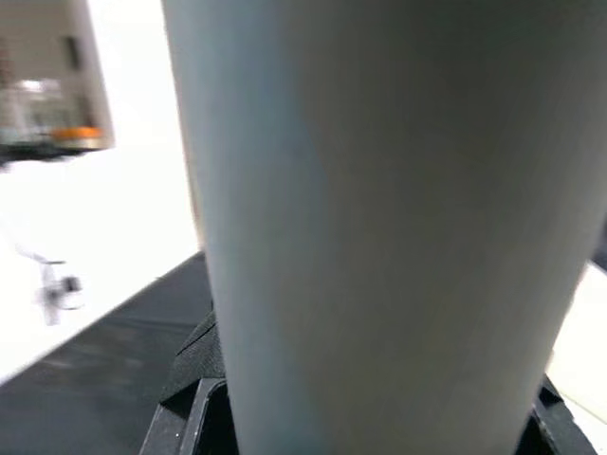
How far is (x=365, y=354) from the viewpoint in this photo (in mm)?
50

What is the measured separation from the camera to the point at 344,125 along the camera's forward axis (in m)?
0.039

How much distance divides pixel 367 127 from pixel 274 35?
13 mm

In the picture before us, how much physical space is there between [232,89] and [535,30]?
0.100 feet

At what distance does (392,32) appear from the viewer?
1.40 inches

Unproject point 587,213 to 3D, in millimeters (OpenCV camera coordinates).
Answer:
(34, -1, 45)

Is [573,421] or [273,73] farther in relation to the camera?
[573,421]

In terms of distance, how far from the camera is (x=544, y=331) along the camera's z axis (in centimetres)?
5.2

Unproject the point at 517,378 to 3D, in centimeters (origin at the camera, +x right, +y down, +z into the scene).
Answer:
(3.1, 2.2, 5.5)

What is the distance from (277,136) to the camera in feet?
0.137

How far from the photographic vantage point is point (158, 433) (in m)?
0.061

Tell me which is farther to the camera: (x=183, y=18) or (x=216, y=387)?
(x=216, y=387)

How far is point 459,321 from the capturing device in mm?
47

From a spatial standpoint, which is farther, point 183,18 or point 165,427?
point 165,427

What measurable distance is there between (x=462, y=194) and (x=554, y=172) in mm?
10

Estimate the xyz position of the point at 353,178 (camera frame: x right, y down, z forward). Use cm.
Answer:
(0.5, -0.5, 4.1)

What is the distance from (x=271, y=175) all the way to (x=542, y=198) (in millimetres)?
30

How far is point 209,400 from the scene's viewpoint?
0.214 ft

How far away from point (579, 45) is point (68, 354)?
0.533 metres

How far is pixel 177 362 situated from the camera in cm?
7.5
